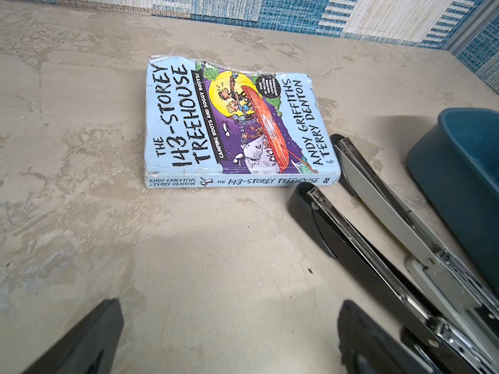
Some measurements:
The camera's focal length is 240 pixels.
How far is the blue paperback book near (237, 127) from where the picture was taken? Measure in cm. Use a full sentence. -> Measured from the camera, the blue paperback book near (237, 127) is 24.8 centimetres away.
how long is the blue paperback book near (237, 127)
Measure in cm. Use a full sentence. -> From one end to the other, the blue paperback book near (237, 127) is roughly 19.2 centimetres.
